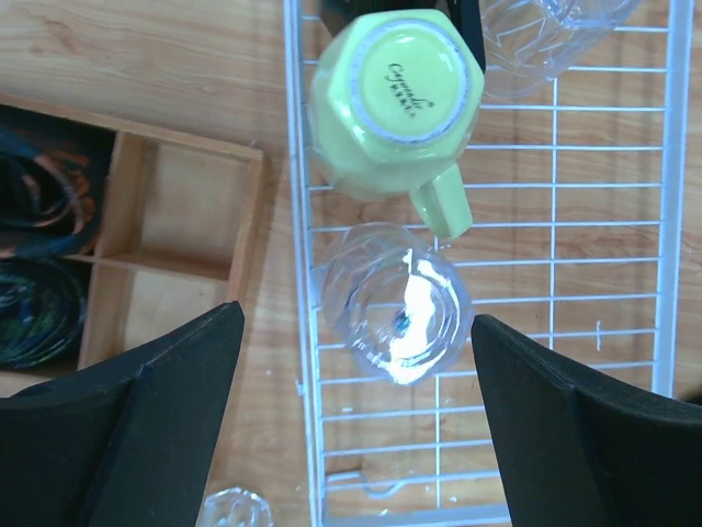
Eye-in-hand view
Say the depth of the spot at pixel x=625, y=390. Roughly 3.3 in.
Say the depth of the spot at pixel x=162, y=260. Roughly 11.8 in.
Say the depth of the spot at pixel x=231, y=38. Roughly 11.9 in.
Say the depth of the spot at pixel x=446, y=482. Roughly 14.3 in.
